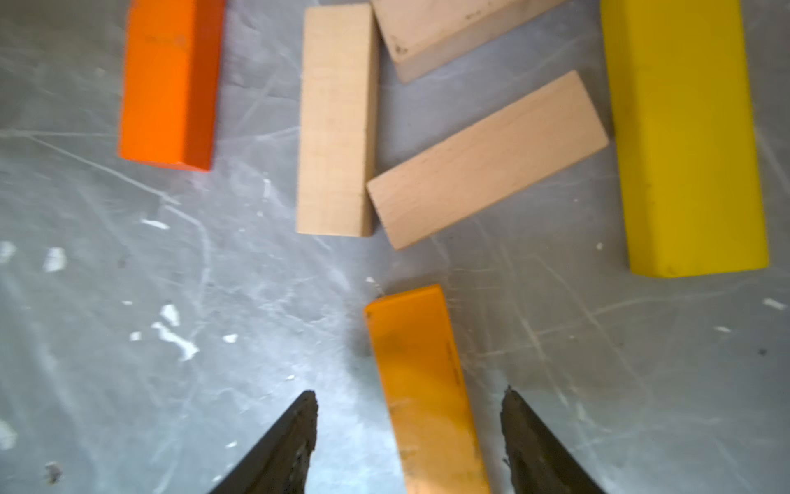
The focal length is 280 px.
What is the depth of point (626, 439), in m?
0.102
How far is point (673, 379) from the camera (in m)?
0.100
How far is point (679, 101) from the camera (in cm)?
8.4
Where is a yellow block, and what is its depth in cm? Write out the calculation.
Position in the image: (410, 328)
Edge pixels: (388, 406), (465, 388)
Size in the image = √((465 − 388)² + (406 − 388)²) = 79 px
Actual size ≈ 2.7 cm
Distance from the camera = focal length × actual size / size in the image = 280 × 2.7 / 79 = 9.6 cm
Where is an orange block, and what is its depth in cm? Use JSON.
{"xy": [174, 29], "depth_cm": 10.6}
